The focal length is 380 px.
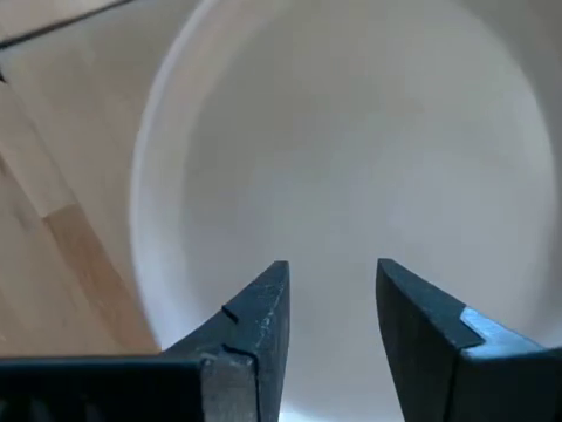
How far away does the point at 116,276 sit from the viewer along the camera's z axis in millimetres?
275

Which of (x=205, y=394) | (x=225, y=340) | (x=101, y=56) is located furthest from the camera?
(x=101, y=56)

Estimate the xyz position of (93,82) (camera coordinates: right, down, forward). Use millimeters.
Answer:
(-126, -86, 259)

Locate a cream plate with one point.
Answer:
(388,140)

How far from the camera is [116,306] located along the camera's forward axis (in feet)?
0.910

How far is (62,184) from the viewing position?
10.34 inches

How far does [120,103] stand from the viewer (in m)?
0.264

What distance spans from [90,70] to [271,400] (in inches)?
10.21

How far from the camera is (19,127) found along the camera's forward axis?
255 mm

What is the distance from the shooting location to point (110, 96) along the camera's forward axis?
0.860 ft

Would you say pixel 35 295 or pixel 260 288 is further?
pixel 35 295

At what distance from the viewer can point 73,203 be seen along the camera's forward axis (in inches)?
10.44

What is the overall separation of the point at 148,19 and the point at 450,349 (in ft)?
0.912

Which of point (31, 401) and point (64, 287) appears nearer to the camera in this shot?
point (31, 401)

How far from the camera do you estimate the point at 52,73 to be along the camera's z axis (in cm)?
25.5

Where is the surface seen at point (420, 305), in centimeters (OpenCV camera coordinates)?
(2.8, 1.9, 7.4)

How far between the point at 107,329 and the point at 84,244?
64 millimetres

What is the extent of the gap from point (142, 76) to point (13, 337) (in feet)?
0.655
